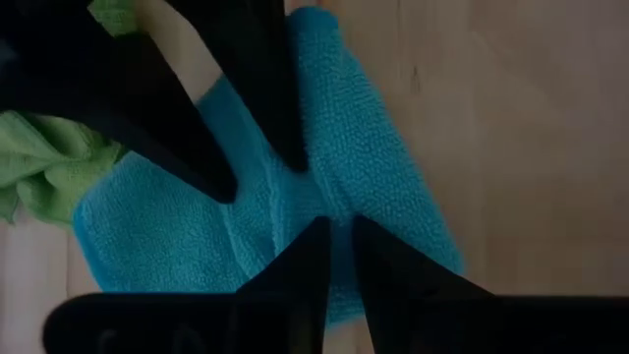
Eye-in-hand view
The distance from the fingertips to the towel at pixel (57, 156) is 6.3 in.
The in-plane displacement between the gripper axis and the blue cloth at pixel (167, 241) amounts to 3.0 in to the left and 0.7 in down.
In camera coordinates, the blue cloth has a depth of 5.6 in.
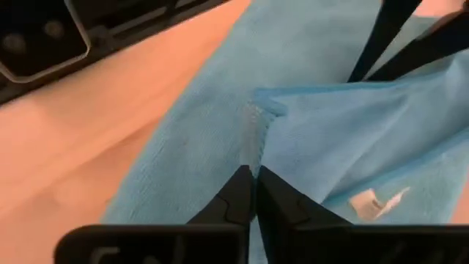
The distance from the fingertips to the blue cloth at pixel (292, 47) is 4.6 in.
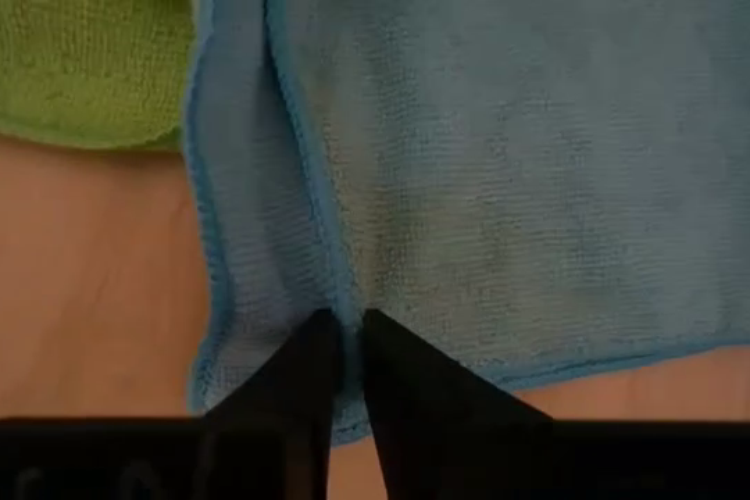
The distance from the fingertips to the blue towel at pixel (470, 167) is 2.2 in.
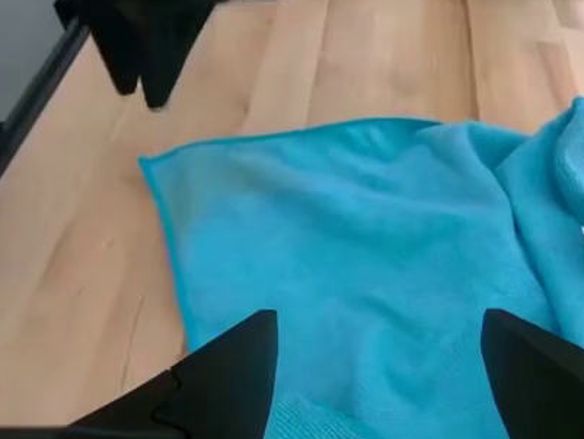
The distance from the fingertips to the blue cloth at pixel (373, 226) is 7.4 in.
